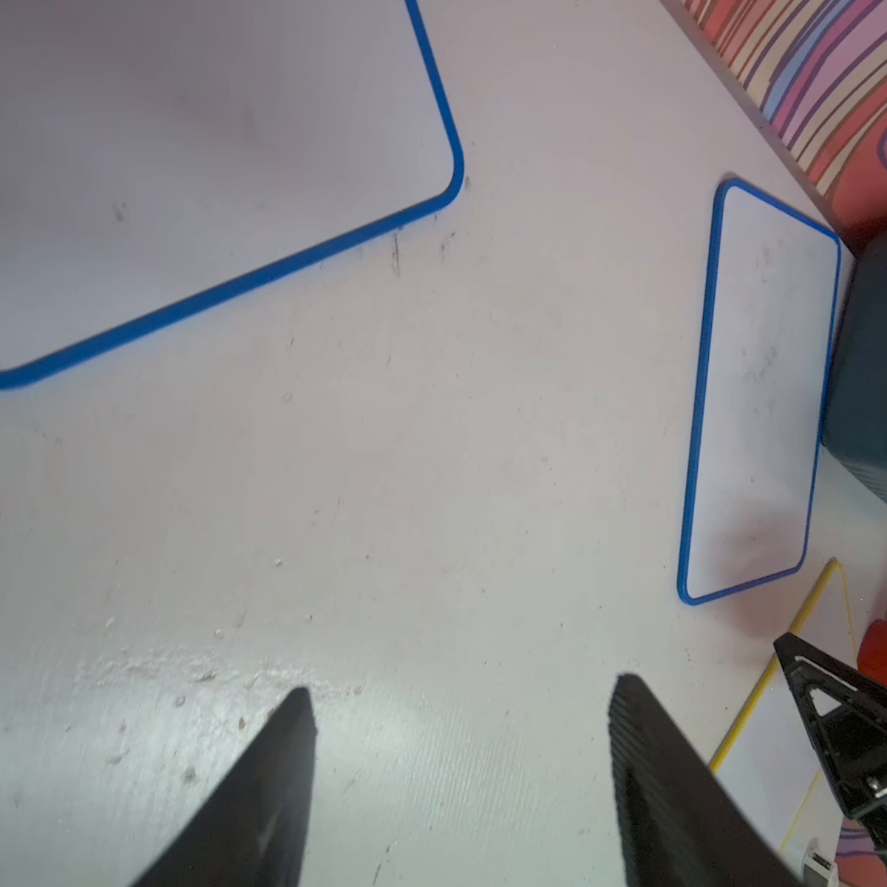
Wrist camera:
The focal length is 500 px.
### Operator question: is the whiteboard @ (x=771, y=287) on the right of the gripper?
yes

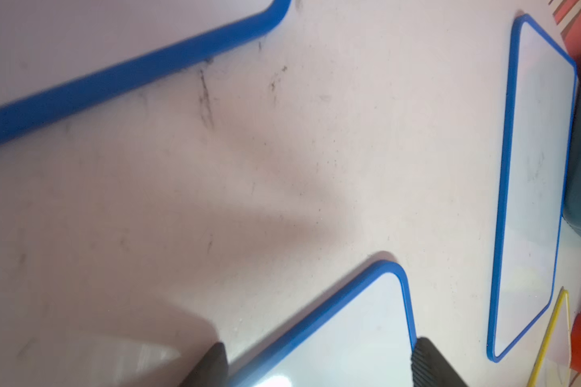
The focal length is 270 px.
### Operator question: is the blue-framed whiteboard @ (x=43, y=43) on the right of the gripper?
no

